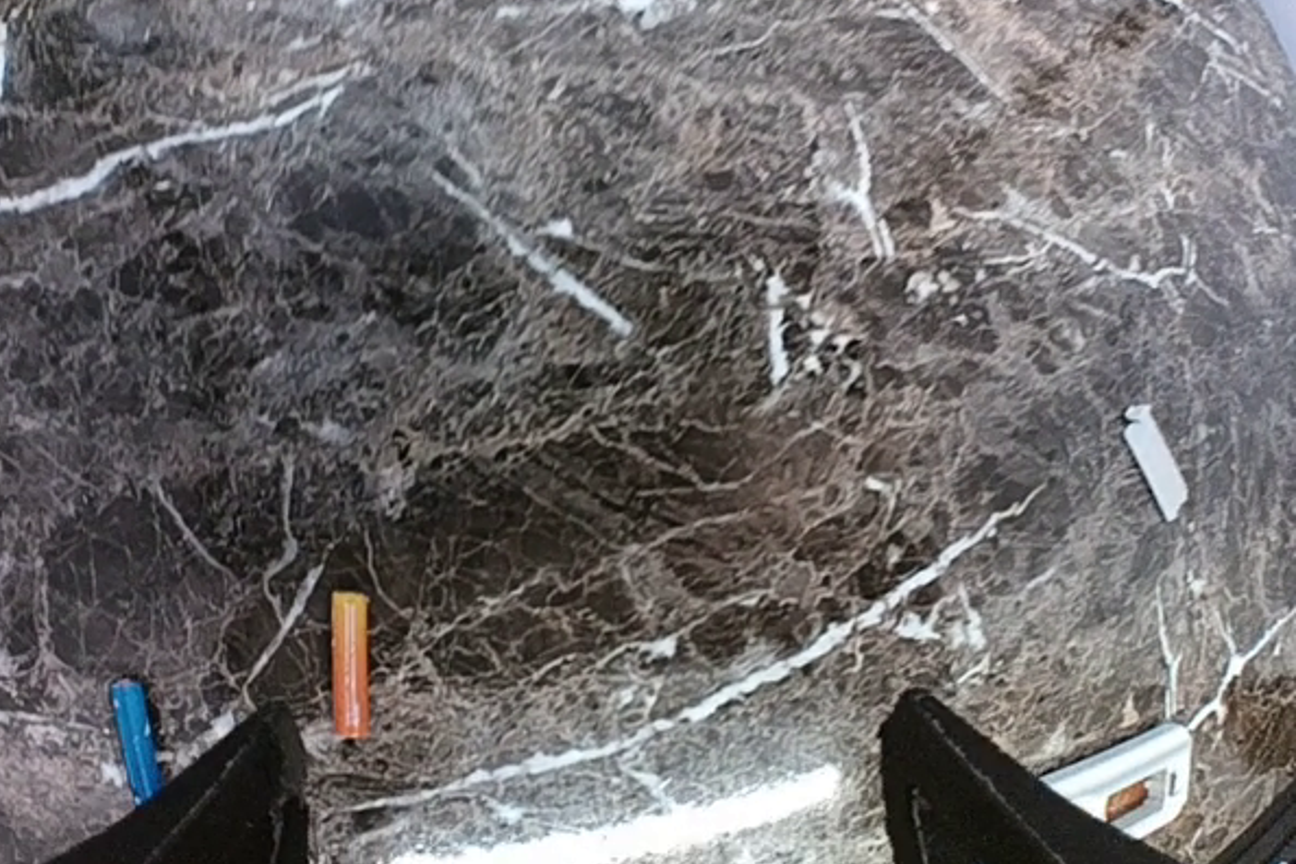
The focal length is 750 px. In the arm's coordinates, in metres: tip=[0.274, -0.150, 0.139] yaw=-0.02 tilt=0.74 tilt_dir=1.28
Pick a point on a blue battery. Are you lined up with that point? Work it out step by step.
Blue battery: pixel (134, 734)
Where the gripper would land, going straight down: (498, 653)
Offset right in the picture ≈ -0.110 m
Offset up in the picture ≈ -0.029 m
Picture right, in the arm's axes = (cos(yaw), sin(yaw)) = (cos(-0.02), sin(-0.02)) = (1.000, -0.020)
Picture up, in the arm's axes = (-sin(yaw), cos(yaw)) = (0.020, 1.000)
Move = offset right × picture right + offset up × picture up = -0.110 × (1.000, -0.020) + (-0.029) × (0.020, 1.000) = (-0.111, -0.027) m
Target = tip + move = (0.274, -0.150) + (-0.111, -0.027) = (0.163, -0.177) m
Length of the move = √((-0.111)² + (-0.027)²) = 0.114 m
Lined up (within 0.02 m)? 0.114 ≥ 0.02, so no
